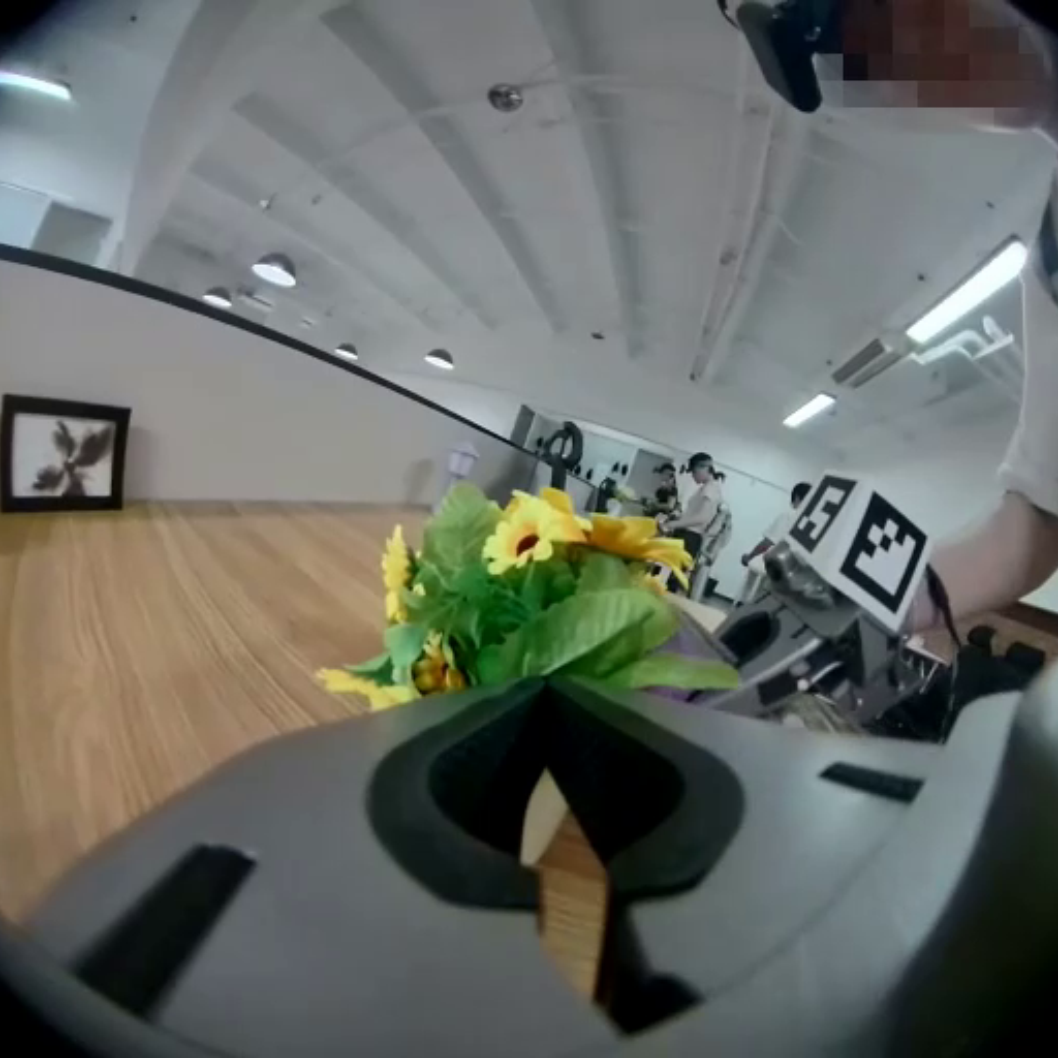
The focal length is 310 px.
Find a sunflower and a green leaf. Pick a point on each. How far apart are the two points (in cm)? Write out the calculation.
Sunflower: pixel (532, 523), depth ≈ 13.2 cm
Green leaf: pixel (656, 670), depth ≈ 11.4 cm
Offset across the image ≈ 7.7 cm
Depth offset = 13.2 − 11.4 = 1.8 cm
Straight-line distance = √(offset across the image² + depth offset²) = √(7.7² + 1.8²) = 7.9 cm
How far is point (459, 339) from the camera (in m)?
5.422
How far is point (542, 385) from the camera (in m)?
5.583
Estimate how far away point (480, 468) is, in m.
0.984
